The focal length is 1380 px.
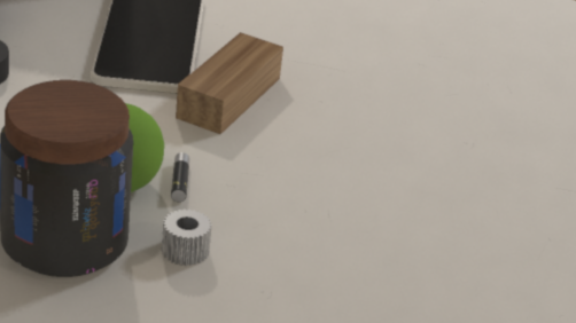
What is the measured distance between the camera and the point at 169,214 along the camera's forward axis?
0.859 meters

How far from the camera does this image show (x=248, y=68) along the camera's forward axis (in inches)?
39.56

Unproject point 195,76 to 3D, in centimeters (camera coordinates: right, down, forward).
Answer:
(-6.6, -6.1, 98.8)

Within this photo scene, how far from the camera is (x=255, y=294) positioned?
0.838 metres

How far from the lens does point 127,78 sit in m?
1.015

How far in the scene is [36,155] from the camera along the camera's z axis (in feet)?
2.563

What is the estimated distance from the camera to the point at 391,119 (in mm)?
1021

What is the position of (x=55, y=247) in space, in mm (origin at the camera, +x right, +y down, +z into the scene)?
(-137, 51, 811)

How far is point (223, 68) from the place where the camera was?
39.41 inches

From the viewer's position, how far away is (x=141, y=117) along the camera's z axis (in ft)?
2.913

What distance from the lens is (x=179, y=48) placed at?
1.059 m
